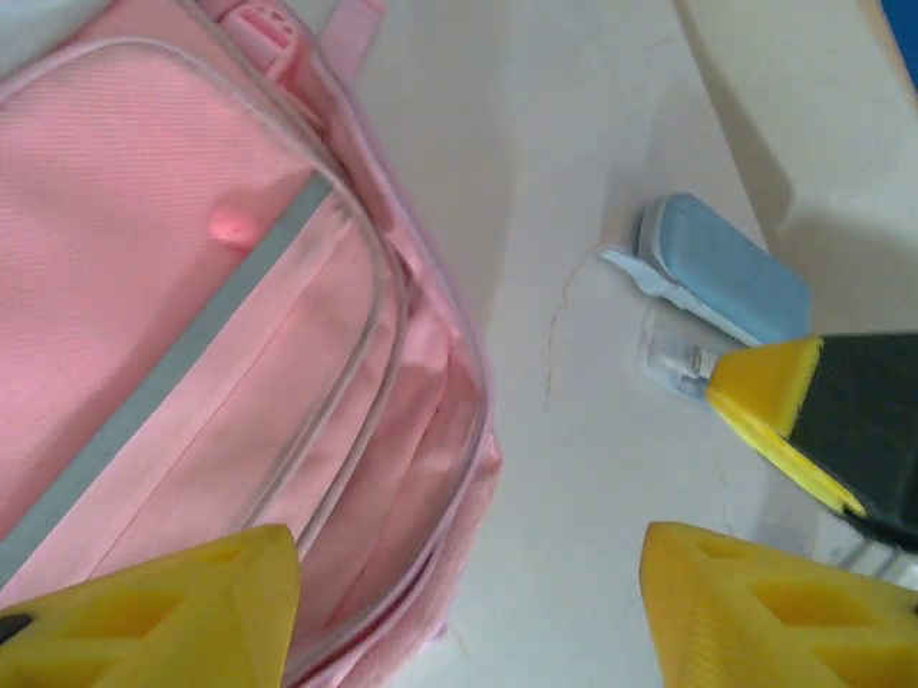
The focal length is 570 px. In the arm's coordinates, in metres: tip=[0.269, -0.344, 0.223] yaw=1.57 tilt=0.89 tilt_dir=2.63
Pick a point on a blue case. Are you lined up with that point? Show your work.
Blue case: pixel (725, 274)
Spot straight below the gripper: (242, 531)
Error right in the picture: about 0.325 m
Error up in the picture: about 0.179 m
Picture right, in the arm's axes = (cos(yaw), sin(yaw)) = (cos(1.57), sin(1.57)) = (0.001, 1.000)
Picture up, in the arm's axes = (-sin(yaw), cos(yaw)) = (-1.000, 0.001)
Move = error right * picture right + error up * picture up = 0.325 * (0.001, 1.000) + 0.179 * (-1.000, 0.001) = (-0.179, 0.325) m
New position = tip + move = (0.269, -0.344) + (-0.179, 0.325) = (0.090, -0.019) m
Length of the move = sqrt((-0.179)^2 + 0.325^2) = 0.371 m
Lined up (within 0.02 m)? 0.371 >= 0.02, so no
